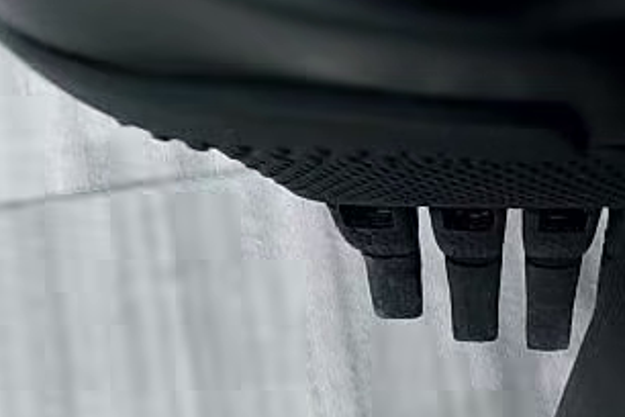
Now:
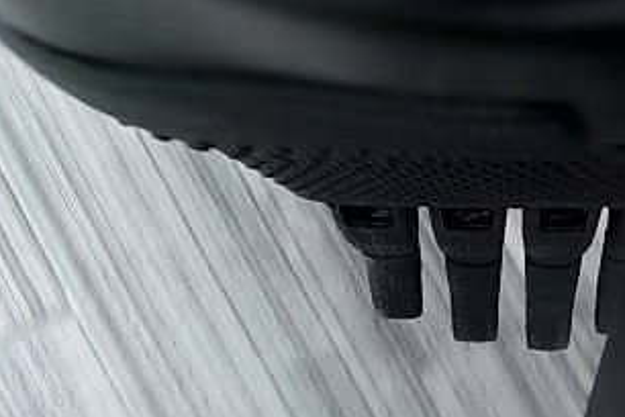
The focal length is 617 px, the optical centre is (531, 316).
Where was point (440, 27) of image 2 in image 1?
on the gripper
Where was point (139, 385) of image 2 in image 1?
hidden
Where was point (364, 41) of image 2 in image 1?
on the gripper
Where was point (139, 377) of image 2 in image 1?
hidden
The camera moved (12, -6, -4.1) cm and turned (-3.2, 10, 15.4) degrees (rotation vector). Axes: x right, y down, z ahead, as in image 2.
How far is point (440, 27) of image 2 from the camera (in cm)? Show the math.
Same point in image 1: it moves with the camera, so can't triangulate
Estimated depth ≈ 5.1 cm
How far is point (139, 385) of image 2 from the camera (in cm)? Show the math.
Same point in image 1: hidden, so can't triangulate
Estimated depth ≈ 50.1 cm
